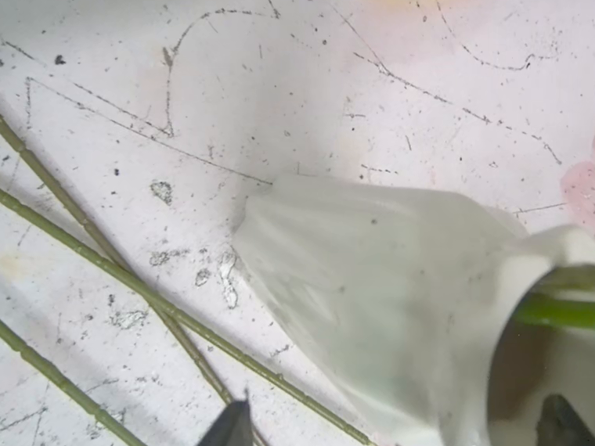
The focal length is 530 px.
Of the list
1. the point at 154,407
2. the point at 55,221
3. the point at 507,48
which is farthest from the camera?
the point at 507,48

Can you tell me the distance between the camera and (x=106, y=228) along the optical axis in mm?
240

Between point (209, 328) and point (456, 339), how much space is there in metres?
0.18

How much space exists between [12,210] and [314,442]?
0.17 metres

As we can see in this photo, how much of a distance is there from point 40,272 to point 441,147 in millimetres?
193

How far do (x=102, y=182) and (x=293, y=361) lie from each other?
0.379 ft

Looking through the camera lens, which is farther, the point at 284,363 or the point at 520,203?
the point at 520,203

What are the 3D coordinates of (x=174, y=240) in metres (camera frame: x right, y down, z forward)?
(-0.051, 0.005, 0.249)

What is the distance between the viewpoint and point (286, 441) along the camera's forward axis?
274mm

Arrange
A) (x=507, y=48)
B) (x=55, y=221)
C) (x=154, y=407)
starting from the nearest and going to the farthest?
1. (x=55, y=221)
2. (x=154, y=407)
3. (x=507, y=48)

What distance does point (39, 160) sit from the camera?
230 millimetres

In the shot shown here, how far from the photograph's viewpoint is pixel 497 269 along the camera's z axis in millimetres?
90

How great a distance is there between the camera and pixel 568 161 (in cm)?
31.1

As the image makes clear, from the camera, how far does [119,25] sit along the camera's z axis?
232 millimetres

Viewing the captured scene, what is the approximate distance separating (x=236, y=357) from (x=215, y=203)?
0.07 meters

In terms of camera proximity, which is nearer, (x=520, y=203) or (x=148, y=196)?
(x=148, y=196)

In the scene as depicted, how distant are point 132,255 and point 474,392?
18.5 centimetres

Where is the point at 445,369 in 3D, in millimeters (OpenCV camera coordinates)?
(26, 24, 94)

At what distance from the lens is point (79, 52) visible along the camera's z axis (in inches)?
9.01

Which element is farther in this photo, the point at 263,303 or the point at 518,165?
the point at 518,165

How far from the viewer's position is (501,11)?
0.28 metres

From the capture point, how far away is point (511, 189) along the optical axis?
0.30m

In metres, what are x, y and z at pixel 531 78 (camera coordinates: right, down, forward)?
(0.144, -0.083, 0.297)
